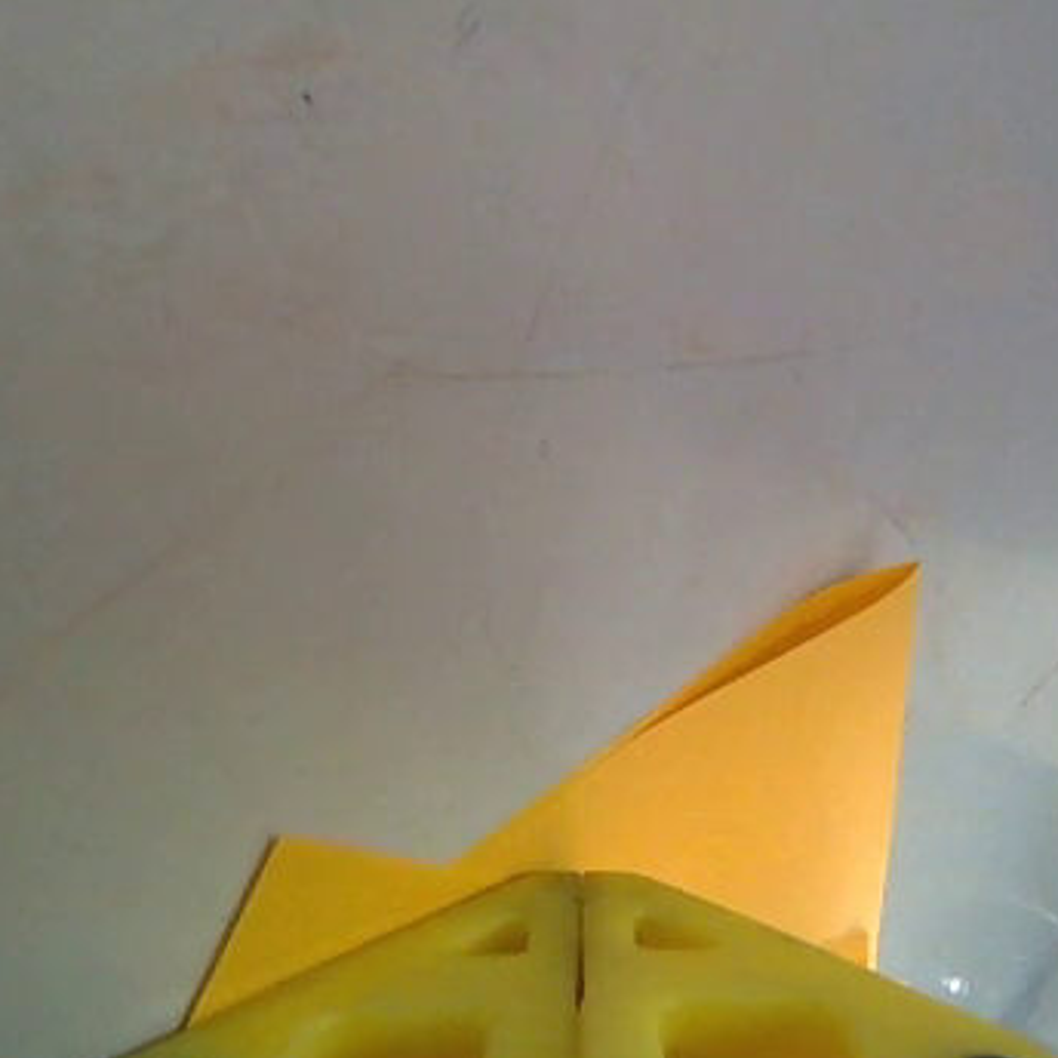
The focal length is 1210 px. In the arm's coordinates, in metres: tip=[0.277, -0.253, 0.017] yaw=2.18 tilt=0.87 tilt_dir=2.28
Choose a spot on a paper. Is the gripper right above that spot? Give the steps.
Paper: pixel (748, 798)
Spot straight below the gripper: (558, 924)
Offset right in the image ≈ 0.025 m
Offset up in the image ≈ -0.001 m
Image right, in the arm's axes = (cos(yaw), sin(yaw)) = (cos(2.18), sin(2.18)) = (-0.572, 0.820)
Image up, in the arm's axes = (-sin(yaw), cos(yaw)) = (-0.820, -0.572)
Move = offset right × image right + offset up × image up = 0.025 × (-0.572, 0.820) + (-0.001) × (-0.820, -0.572) = (-0.013, 0.021) m
New position = tip + move = (0.277, -0.253) + (-0.013, 0.021) = (0.264, -0.232) m
Length of the move = √((-0.013)² + 0.021²) = 0.025 m
Lined up (within 0.02 m)? 0.025 ≥ 0.02, so no
